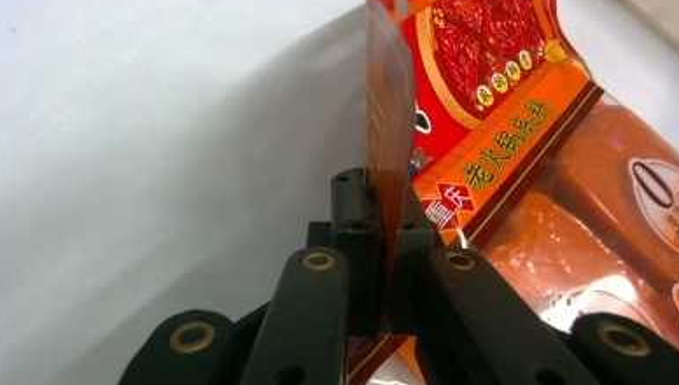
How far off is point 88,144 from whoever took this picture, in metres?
0.103 metres
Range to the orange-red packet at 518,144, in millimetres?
134 millimetres
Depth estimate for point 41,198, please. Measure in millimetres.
94 millimetres
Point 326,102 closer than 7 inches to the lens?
Yes
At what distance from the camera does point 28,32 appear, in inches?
4.4 inches
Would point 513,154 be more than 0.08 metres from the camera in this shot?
Yes
